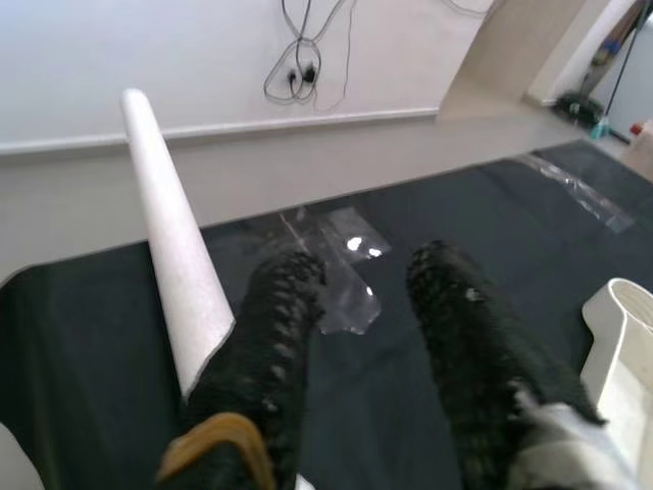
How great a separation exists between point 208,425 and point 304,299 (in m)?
0.027

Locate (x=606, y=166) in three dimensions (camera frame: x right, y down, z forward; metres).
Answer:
(0.496, -0.131, 0.731)

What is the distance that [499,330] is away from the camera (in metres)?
0.066

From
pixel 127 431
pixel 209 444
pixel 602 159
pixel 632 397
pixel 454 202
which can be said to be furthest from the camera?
pixel 602 159

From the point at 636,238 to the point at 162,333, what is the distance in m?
0.609

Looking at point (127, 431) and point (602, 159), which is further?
point (602, 159)

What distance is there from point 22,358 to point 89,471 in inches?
3.13

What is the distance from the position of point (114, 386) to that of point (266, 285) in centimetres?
20.0

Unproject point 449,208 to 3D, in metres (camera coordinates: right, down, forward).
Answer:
(0.139, -0.036, 0.472)

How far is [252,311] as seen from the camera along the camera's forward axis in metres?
0.071

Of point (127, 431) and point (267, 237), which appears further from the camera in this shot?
point (267, 237)

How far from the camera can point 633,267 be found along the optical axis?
0.504 meters

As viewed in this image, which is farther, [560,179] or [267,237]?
[560,179]

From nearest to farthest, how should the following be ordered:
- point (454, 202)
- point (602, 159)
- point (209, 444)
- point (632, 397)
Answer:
point (209, 444) → point (632, 397) → point (454, 202) → point (602, 159)

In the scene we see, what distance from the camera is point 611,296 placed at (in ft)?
1.225

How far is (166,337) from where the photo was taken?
0.258m

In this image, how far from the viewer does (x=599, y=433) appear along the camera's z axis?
2.43 inches

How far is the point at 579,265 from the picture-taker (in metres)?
0.471

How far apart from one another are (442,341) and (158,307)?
237mm

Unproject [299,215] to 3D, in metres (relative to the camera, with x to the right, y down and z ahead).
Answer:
(-0.026, -0.023, 0.383)

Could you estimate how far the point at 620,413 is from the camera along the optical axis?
0.972 ft

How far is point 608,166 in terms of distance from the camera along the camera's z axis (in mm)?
732
